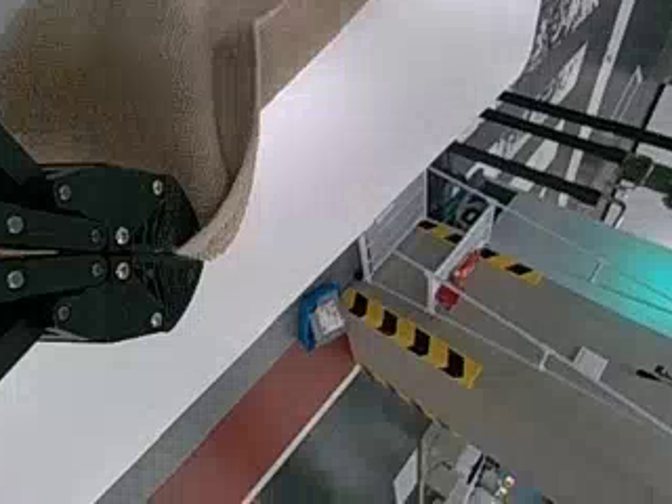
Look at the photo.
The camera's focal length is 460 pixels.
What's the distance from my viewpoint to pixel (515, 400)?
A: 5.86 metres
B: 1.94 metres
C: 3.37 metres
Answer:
B: 1.94 metres
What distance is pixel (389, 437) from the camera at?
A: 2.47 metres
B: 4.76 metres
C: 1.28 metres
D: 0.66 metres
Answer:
B: 4.76 metres
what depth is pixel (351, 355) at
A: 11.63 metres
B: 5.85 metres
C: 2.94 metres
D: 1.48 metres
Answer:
C: 2.94 metres
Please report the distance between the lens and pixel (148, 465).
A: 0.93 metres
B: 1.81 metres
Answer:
B: 1.81 metres
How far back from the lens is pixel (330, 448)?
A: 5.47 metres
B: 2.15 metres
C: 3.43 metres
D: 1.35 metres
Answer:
C: 3.43 metres
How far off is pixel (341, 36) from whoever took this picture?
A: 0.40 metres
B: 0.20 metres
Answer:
A: 0.40 metres
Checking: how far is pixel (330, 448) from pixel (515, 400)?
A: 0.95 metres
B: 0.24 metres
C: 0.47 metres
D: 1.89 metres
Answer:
D: 1.89 metres
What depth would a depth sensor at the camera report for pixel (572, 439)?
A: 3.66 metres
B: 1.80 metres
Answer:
B: 1.80 metres
